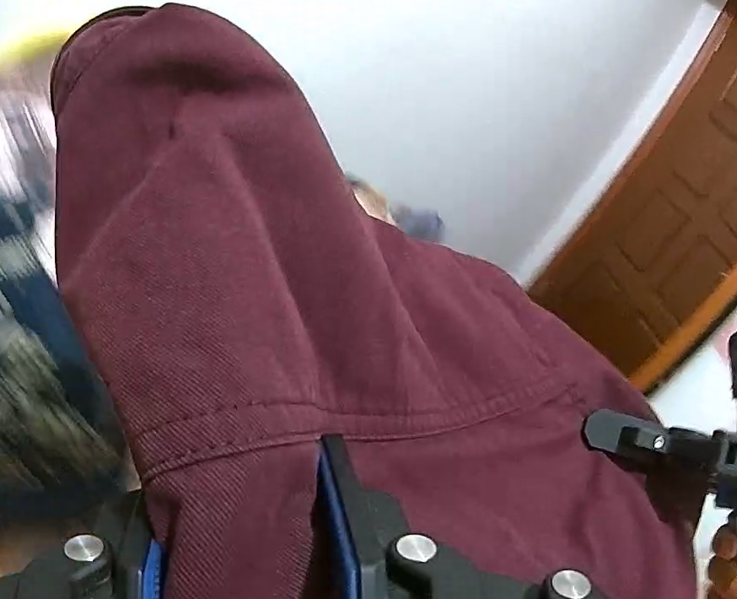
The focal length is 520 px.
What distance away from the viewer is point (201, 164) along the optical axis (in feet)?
0.435

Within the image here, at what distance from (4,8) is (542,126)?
1.889m

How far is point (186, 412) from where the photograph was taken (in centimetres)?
10.5

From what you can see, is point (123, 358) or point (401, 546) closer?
point (401, 546)

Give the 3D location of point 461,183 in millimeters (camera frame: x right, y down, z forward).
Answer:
(376, -449, 1987)

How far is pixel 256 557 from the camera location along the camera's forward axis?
95mm

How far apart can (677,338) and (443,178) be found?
105.5cm

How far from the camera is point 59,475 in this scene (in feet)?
0.806

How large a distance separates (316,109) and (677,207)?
5.014 feet

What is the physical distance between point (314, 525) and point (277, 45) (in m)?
1.468

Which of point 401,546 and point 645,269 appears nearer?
point 401,546

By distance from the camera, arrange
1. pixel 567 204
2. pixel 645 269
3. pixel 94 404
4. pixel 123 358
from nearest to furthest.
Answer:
pixel 123 358 → pixel 94 404 → pixel 645 269 → pixel 567 204

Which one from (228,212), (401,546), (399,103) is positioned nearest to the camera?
(401,546)

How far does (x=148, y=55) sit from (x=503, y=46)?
1752mm

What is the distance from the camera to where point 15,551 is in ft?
0.925

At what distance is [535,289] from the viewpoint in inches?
94.83

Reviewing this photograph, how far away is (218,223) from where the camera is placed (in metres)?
0.127

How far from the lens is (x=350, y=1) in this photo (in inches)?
51.86

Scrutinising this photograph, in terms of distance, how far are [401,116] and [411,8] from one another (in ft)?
1.233

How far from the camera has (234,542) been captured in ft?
0.310

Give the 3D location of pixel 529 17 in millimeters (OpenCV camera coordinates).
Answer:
(605, -960, 1556)

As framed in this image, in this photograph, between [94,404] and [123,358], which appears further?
[94,404]

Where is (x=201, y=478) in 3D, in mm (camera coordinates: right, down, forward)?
(-33, 37, 98)
